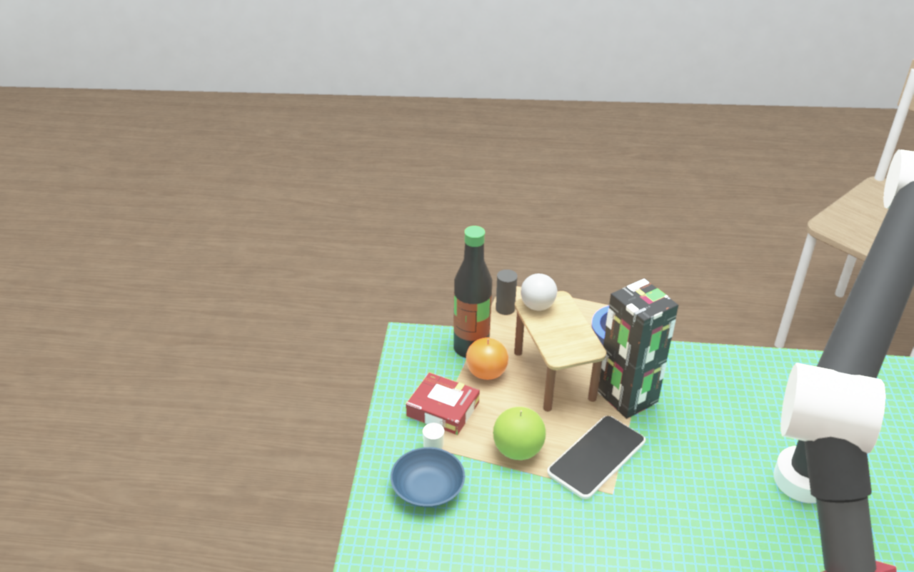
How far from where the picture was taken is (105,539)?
2328mm

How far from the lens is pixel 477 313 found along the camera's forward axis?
144.3 centimetres

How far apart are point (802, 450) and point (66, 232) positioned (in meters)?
2.869

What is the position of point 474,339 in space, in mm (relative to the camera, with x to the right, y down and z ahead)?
(28, 86, 1477)

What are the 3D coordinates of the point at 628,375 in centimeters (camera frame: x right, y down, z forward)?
(25.2, 13.2, 135.6)

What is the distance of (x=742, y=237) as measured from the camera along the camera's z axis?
3399mm

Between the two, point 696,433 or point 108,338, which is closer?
point 696,433

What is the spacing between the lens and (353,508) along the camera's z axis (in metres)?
1.267

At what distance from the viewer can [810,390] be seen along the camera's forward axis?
738mm

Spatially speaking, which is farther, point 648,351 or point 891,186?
point 648,351

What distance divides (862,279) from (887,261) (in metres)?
0.030

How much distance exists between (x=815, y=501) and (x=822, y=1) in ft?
10.542

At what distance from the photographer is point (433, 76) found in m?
4.182

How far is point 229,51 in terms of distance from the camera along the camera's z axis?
413.5 centimetres

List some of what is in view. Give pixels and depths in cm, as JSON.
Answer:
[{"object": "bottle", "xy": [472, 294], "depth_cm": 141.8}, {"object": "bowl", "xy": [428, 477], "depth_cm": 130.6}]

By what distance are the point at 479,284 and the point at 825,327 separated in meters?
1.976

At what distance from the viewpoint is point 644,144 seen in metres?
3.928

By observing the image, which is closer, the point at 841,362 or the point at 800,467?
the point at 841,362
